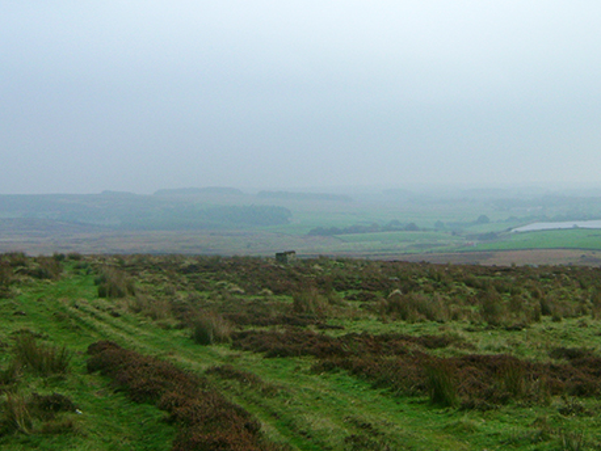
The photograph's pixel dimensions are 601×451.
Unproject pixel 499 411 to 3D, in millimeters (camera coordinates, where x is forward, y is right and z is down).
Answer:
(11392, 4101, 3839)

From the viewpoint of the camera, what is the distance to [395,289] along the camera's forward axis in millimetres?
33946

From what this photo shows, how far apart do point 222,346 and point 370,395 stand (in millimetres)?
7500

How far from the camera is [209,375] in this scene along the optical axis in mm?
14910

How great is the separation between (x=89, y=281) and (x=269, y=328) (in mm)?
18137

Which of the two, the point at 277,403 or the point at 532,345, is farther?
the point at 532,345

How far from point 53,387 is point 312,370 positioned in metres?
6.24

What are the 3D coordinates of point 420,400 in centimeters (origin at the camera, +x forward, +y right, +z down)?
(1260, 271, 393)

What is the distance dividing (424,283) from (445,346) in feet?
62.8

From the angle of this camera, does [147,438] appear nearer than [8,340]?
Yes

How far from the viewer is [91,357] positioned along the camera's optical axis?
16.6 meters

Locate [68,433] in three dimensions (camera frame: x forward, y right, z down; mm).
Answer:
(10095, -3762, 3438)

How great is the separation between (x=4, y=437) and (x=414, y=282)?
99.4ft

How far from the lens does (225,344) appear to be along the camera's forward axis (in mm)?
19875

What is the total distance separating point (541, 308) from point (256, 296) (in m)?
14.9

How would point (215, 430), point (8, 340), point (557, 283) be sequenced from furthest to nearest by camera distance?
point (557, 283)
point (8, 340)
point (215, 430)

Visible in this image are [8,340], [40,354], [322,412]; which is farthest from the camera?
[8,340]

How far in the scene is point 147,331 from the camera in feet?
72.6

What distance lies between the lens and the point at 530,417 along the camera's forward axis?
1080 centimetres

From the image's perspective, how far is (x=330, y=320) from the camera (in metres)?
24.3

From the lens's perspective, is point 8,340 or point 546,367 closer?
point 546,367

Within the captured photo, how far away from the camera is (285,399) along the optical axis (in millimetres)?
12768

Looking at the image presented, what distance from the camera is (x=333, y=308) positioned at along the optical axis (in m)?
27.0
